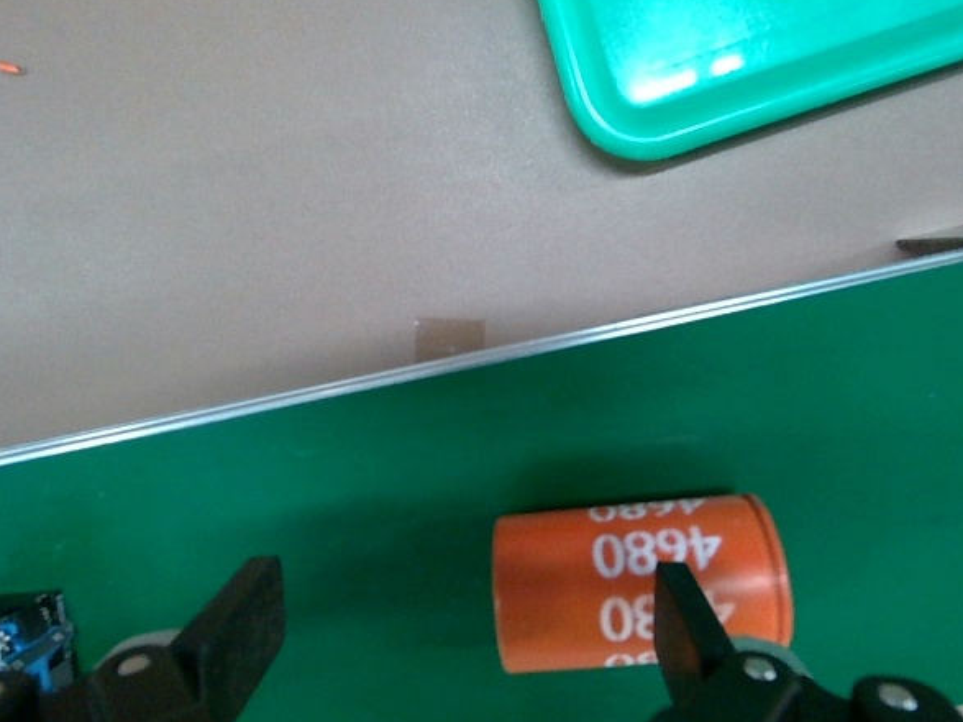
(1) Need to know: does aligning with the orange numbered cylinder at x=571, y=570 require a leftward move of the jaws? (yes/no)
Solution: no
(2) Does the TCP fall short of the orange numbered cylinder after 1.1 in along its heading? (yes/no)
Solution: no
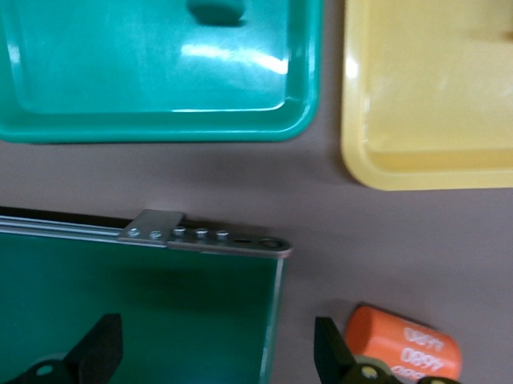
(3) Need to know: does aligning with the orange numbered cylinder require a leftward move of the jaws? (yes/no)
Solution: no
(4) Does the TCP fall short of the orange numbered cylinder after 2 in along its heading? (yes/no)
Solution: yes
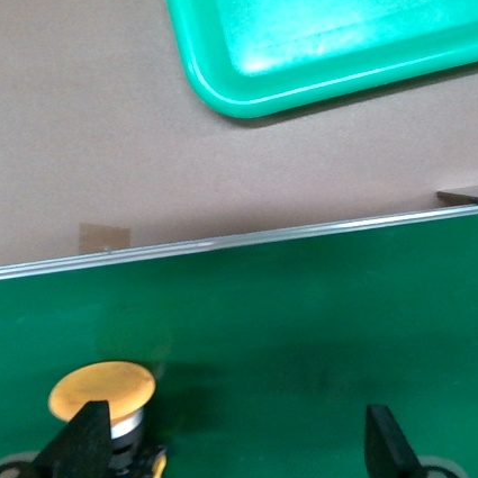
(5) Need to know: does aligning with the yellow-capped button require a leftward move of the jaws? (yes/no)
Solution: yes
